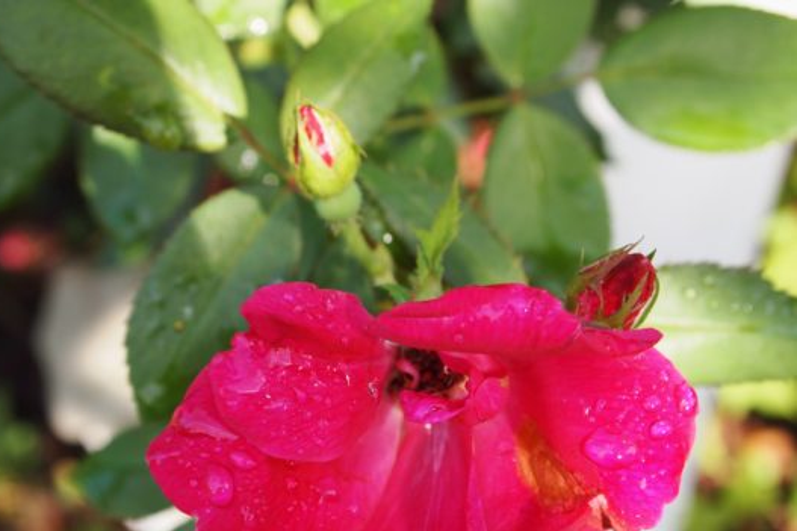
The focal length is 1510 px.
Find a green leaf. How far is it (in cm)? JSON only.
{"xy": [206, 291], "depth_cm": 22.5}
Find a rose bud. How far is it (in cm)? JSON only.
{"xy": [322, 153], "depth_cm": 20.2}
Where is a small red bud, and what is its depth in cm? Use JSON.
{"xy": [614, 289], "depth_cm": 19.5}
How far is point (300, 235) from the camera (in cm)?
23.0
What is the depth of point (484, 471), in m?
0.204
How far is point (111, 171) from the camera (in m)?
0.289
